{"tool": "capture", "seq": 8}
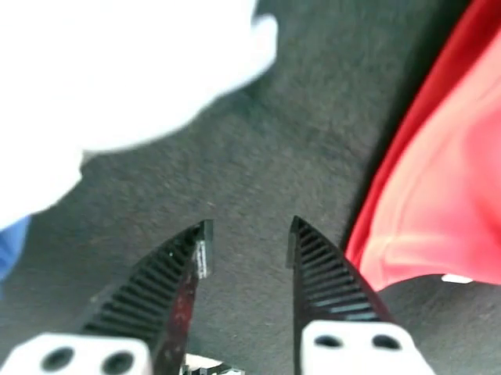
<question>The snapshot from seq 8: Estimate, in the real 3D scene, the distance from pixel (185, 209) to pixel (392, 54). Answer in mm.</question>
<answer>129 mm</answer>
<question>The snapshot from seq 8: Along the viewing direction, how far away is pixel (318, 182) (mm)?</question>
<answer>190 mm</answer>
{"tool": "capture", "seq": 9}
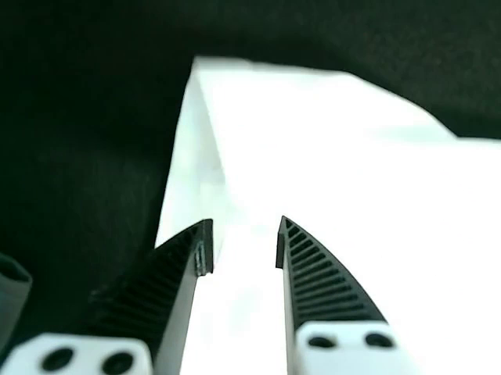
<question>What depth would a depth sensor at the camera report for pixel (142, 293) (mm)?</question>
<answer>90 mm</answer>
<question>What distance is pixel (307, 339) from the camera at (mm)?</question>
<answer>75 mm</answer>
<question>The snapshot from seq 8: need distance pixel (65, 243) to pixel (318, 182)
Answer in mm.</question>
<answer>155 mm</answer>
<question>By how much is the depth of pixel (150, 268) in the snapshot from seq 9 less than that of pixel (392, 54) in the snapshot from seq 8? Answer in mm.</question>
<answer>54 mm</answer>
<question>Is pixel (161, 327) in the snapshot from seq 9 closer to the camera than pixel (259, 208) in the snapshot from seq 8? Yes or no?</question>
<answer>Yes</answer>
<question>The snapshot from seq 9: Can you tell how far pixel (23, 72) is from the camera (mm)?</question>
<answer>155 mm</answer>
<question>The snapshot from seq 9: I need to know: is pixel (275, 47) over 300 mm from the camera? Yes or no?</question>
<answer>No</answer>
